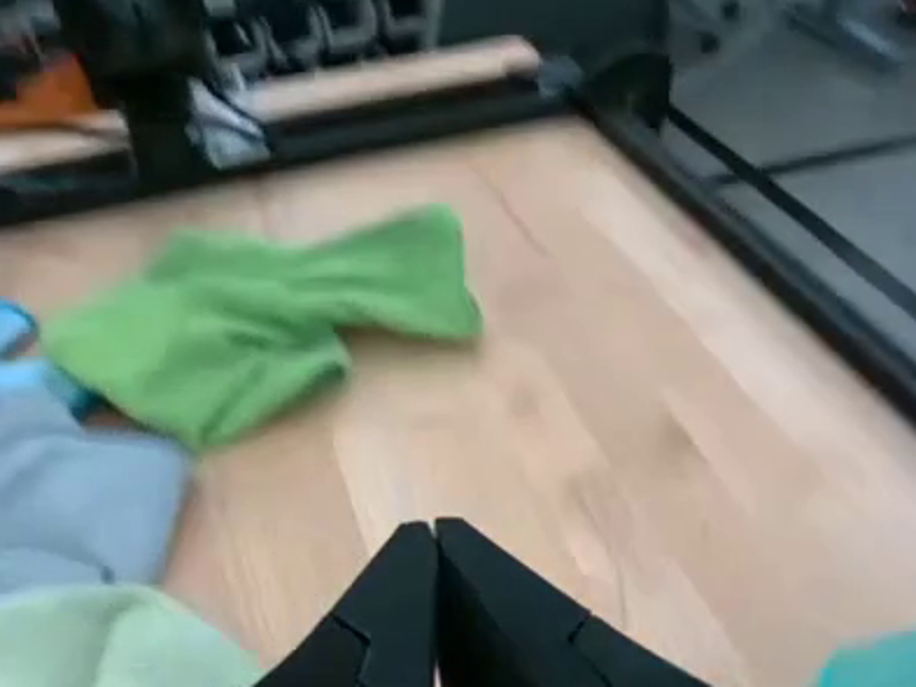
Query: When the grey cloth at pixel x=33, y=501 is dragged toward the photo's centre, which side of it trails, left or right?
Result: left
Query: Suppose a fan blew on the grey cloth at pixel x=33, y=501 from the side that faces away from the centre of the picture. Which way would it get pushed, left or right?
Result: right
